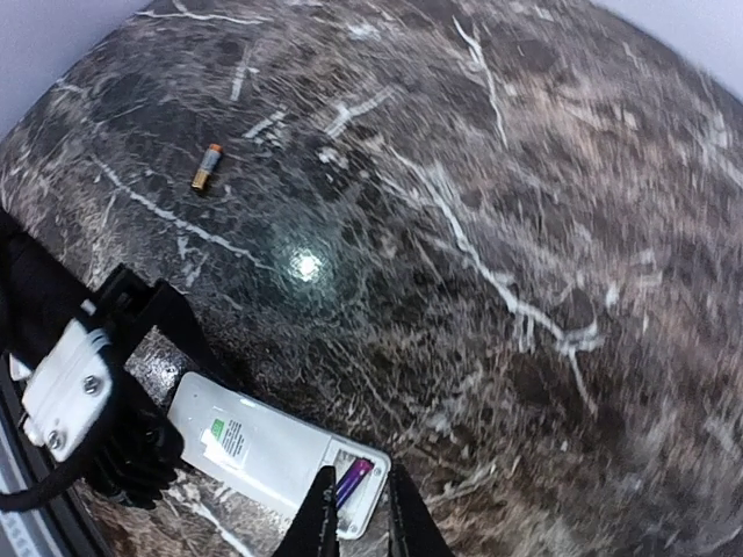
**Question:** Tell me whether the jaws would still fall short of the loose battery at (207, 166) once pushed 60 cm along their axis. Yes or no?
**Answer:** No.

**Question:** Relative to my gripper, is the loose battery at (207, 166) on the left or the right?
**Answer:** left

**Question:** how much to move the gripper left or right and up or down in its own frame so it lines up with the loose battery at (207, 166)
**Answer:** 12.5 cm left; 4.2 cm up.

